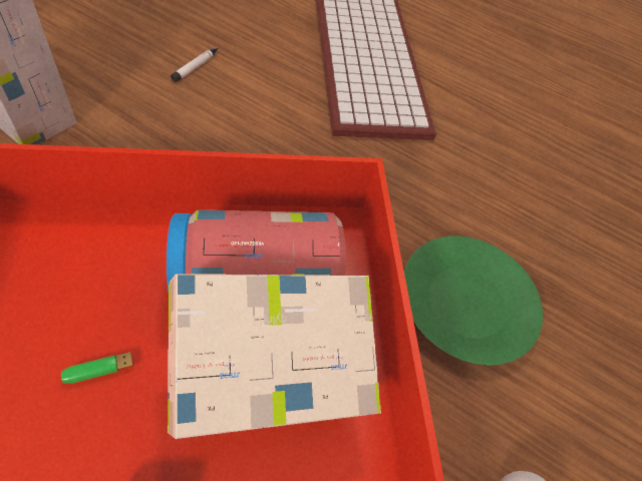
depth of the jar at 255,244 (centimeters) = 39.6
point 49,293 distance from the plate at 472,300 (centimeters) = 39.8
distance from the plug at 96,368 to the jar at 255,244 (centimeters) = 16.3
depth at point 209,466 (centimeters) = 37.7
range to the plate at 472,300 (centimeters) = 49.1
lens-to-plug at 96,368 distance (centimeters) = 39.7
greater camera distance (point 49,293, the box at 268,352) = point 49,293
lens-to-point 19,237 distance (centimeters) = 46.5
